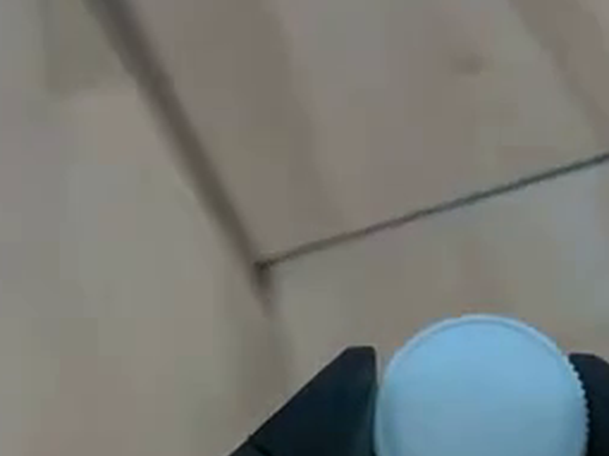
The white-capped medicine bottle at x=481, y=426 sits 9.1 centimeters from the camera.
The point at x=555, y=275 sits 19.9 centimeters from the camera.
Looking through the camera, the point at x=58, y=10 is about 35.6 centimeters away.
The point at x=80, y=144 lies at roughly 31.5 centimeters from the camera.
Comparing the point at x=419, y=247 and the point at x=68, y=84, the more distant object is the point at x=68, y=84.
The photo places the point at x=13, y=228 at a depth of 29.9 centimeters.
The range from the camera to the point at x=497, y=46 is 30.4 centimeters.
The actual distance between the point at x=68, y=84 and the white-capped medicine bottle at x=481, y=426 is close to 28.0 centimeters.
